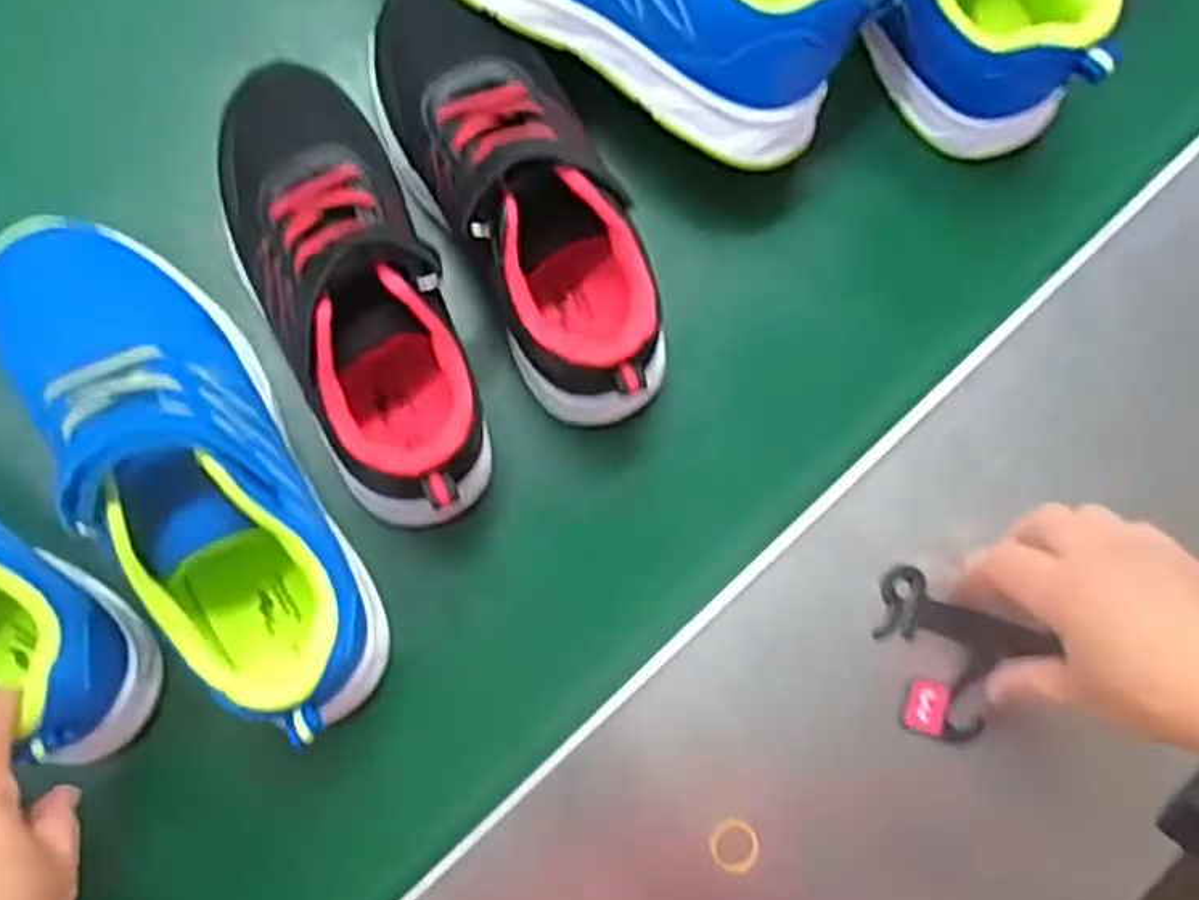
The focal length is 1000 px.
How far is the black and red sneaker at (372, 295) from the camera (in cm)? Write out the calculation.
Edge pixels: (249, 73), (465, 514)
Physical size across the view ≈ 21.4 cm
Size in the image = √((465 − 249)² + (514 − 73)²) = 491 px
Distance from the camera = focal length × physical size ÷ size in the image = 1000 × 21.4 ÷ 491 = 43.6 cm
